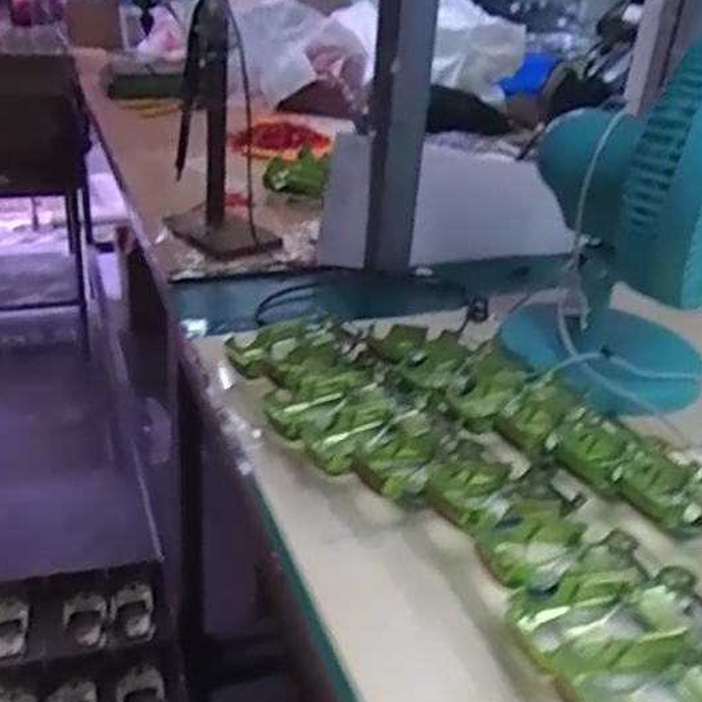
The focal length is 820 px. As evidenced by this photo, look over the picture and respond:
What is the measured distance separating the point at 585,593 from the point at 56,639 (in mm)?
768

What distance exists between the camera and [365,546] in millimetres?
561

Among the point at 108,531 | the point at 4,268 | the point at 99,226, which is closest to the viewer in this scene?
the point at 108,531

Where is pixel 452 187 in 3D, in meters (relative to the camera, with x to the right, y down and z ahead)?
(0.144, -0.232, 1.166)

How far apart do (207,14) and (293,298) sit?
360mm

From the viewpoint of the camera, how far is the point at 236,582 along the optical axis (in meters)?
1.16

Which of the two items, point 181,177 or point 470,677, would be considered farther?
point 181,177

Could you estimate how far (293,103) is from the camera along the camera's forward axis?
65.82 inches

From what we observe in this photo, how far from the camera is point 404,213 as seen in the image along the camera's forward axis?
96.0cm

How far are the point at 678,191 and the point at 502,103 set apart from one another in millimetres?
1214

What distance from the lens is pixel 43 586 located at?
108.4cm

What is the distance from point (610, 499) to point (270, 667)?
0.73 meters

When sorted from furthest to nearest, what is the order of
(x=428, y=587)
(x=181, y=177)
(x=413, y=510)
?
(x=181, y=177), (x=413, y=510), (x=428, y=587)

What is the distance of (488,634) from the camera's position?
494 millimetres

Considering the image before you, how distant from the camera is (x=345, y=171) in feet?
3.06

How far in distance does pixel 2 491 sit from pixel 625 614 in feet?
4.86

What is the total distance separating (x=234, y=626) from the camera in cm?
118.1

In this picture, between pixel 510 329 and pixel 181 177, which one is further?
pixel 181 177

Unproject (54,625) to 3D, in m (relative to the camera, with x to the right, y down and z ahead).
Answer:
(-0.384, 0.355, 1.043)

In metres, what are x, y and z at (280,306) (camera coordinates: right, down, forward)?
(-0.079, -0.049, 0.902)

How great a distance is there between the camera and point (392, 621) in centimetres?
51.1

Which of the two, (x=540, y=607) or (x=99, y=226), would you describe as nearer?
(x=540, y=607)

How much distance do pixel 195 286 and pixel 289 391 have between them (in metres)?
0.29
